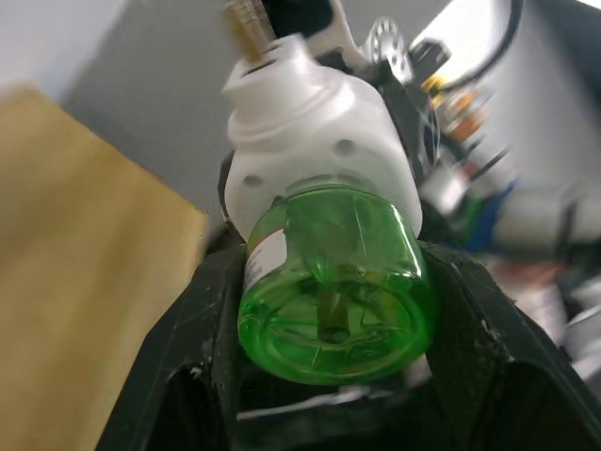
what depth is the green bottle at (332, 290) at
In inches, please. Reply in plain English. I'd estimate 2.8 inches.
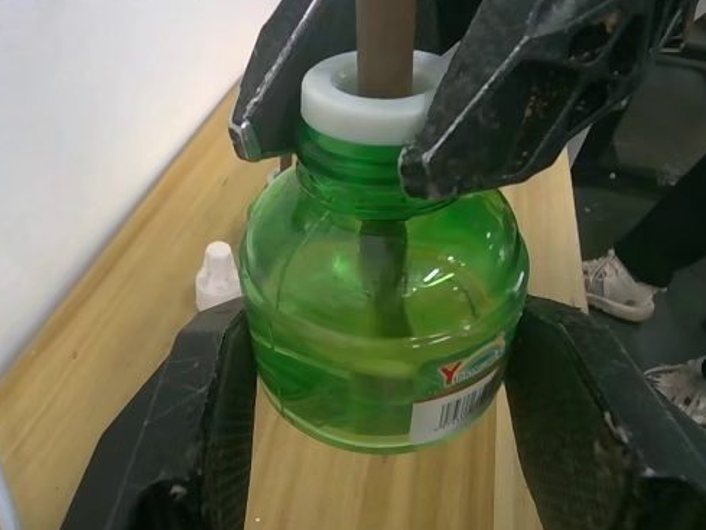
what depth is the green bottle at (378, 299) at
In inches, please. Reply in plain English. I'd estimate 2.9 inches.
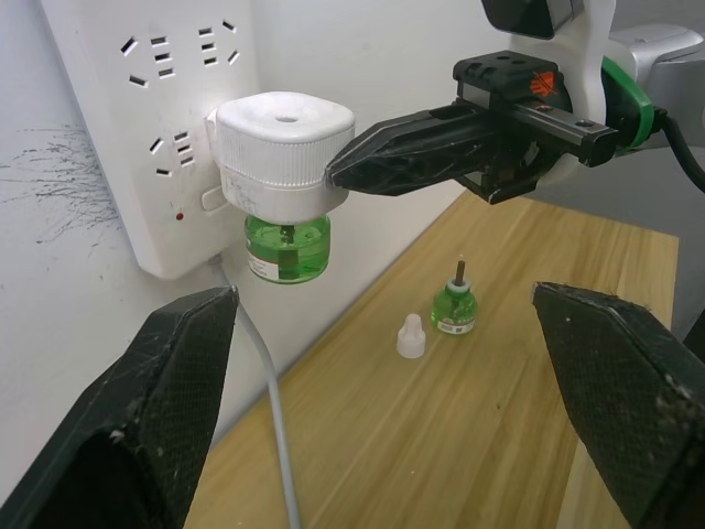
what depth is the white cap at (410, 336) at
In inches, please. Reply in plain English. I'd estimate 14.9 inches.
